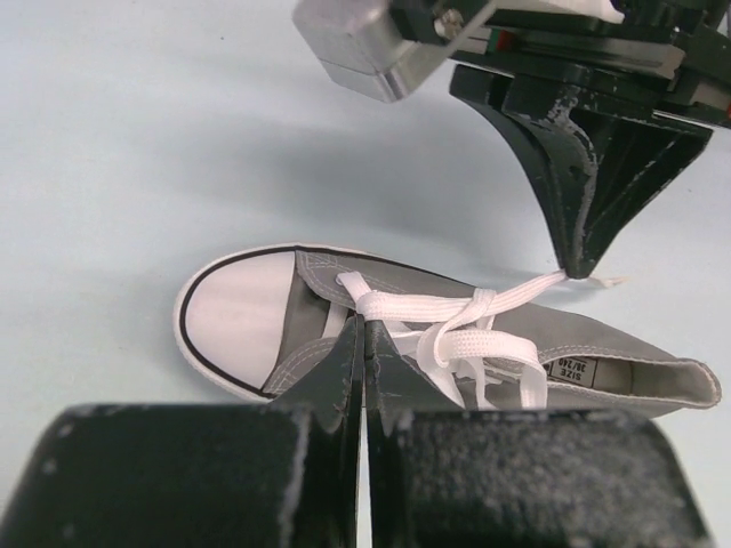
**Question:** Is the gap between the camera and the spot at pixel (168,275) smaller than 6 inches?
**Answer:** no

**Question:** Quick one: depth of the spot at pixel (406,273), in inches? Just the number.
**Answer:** 9.5

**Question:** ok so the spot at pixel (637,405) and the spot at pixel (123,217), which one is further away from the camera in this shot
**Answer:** spot at pixel (123,217)

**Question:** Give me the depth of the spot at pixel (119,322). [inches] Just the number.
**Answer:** 9.8

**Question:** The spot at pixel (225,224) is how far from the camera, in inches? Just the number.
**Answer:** 10.5

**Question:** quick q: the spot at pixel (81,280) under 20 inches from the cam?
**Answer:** yes

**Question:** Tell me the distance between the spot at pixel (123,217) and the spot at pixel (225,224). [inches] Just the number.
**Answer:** 2.3

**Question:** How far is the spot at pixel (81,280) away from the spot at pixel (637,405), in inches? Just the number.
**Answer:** 11.7

